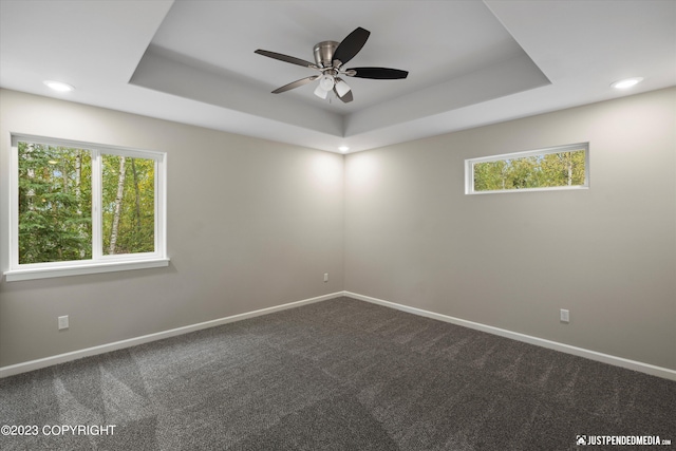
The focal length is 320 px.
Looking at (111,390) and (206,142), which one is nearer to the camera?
(111,390)

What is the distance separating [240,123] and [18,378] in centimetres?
302

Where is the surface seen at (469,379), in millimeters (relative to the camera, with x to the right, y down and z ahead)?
(1072, 1257, 2582)

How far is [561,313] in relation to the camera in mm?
3146

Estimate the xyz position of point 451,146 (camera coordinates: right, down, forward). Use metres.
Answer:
(1.42, -0.99, 3.96)

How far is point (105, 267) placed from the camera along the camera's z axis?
308 centimetres

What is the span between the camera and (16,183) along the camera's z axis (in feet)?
8.99

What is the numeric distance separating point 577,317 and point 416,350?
1568mm

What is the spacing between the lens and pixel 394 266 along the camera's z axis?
4629 mm

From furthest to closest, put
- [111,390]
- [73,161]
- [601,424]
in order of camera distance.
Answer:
[73,161], [111,390], [601,424]

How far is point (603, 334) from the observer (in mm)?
2918

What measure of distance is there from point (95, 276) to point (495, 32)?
4076mm

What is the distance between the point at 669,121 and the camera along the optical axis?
262 cm

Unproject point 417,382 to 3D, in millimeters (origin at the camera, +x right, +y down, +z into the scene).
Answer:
(636, 1256, 2527)

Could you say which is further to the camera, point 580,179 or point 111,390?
point 580,179

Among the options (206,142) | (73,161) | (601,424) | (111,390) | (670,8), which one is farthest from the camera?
(206,142)

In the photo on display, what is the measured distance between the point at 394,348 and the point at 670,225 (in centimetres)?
257

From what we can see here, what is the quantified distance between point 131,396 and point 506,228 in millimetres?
3800

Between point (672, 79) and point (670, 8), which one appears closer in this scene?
point (670, 8)

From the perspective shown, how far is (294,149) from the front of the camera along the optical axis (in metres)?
4.65

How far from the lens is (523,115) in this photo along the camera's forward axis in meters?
3.30

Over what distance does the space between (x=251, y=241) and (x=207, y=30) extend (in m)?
2.50

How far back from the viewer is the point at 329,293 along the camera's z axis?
5.15 m
